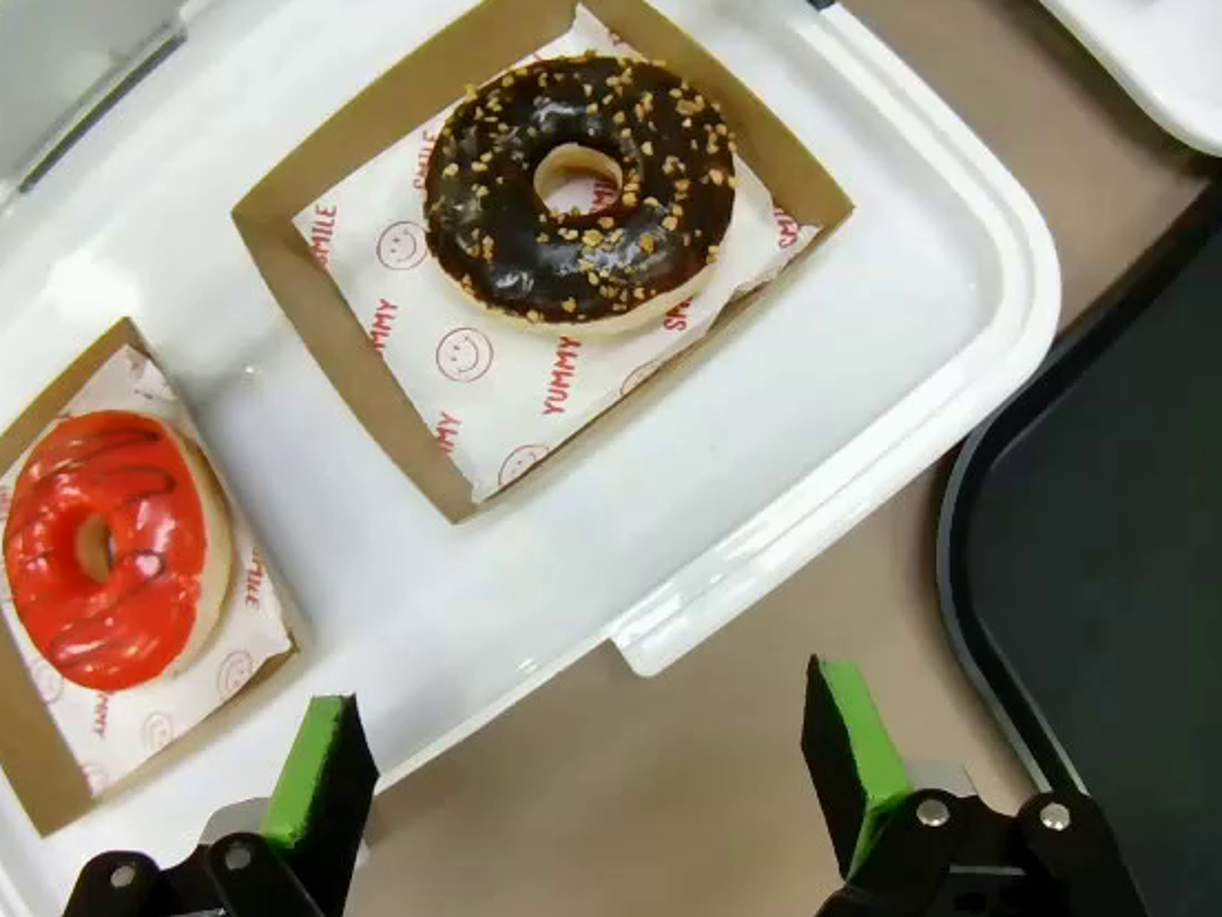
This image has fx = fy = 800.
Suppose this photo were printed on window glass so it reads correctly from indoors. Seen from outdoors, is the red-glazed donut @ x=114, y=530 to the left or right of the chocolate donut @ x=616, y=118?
right

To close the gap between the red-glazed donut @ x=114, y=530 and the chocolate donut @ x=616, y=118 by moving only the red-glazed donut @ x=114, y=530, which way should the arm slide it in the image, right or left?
right

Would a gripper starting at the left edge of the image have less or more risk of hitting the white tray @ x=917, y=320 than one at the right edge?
less

